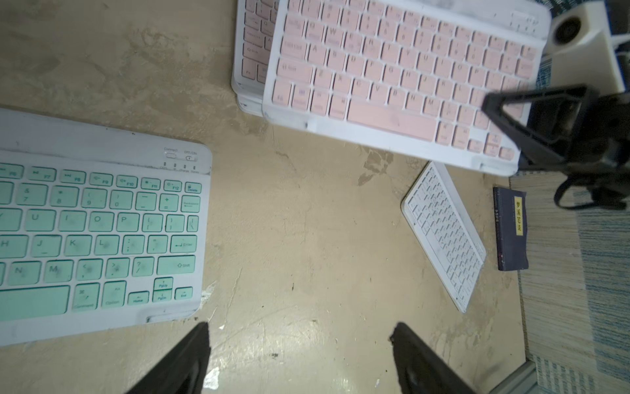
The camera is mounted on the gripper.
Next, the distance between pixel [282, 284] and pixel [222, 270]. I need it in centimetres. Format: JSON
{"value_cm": 6.6}
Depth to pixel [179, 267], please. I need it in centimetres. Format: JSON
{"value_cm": 19.5}
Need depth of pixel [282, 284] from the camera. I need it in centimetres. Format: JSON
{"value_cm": 24.4}
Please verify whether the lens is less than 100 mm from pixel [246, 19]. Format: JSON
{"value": false}
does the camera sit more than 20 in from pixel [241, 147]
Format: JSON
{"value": false}
